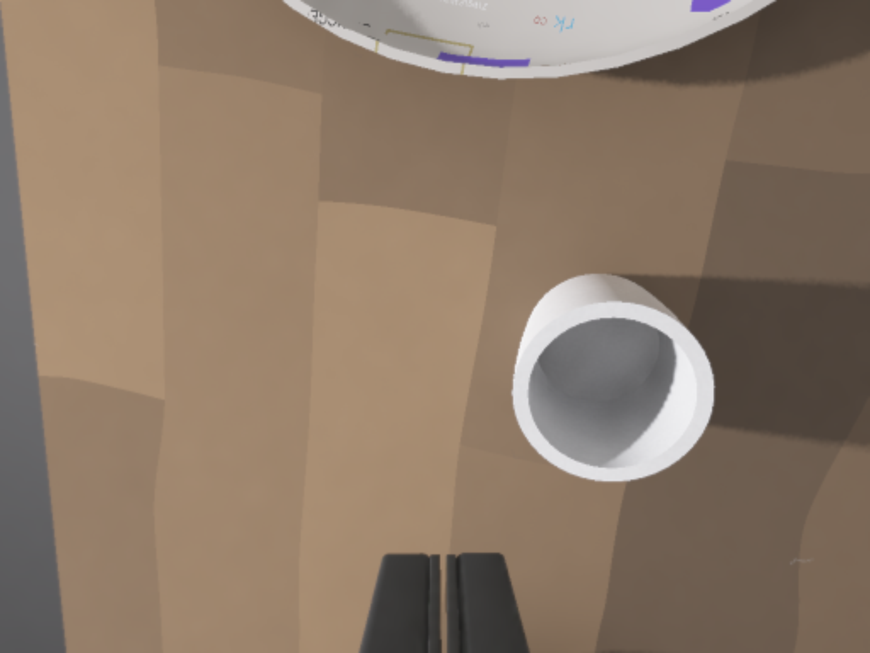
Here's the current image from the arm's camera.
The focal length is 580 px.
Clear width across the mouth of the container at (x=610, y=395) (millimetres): 30
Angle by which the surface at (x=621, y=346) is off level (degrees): 0
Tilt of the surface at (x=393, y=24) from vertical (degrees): 49
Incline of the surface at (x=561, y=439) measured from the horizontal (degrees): 89
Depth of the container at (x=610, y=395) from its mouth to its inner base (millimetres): 29
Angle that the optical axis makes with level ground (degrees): 70
